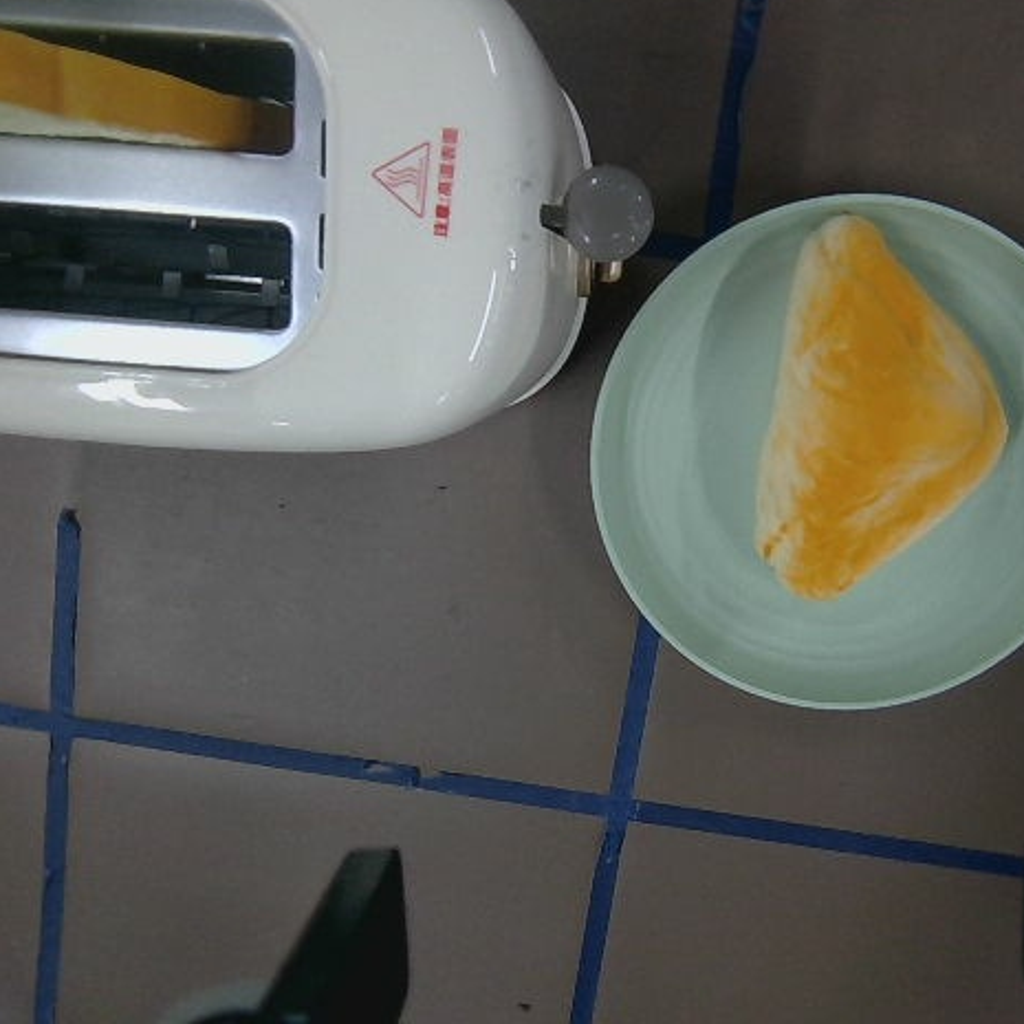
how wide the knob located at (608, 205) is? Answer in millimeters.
24 millimeters
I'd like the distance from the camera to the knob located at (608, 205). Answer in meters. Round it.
0.26 meters
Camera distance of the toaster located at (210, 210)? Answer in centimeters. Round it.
25 centimeters
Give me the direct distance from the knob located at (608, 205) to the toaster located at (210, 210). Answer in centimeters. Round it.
10 centimeters
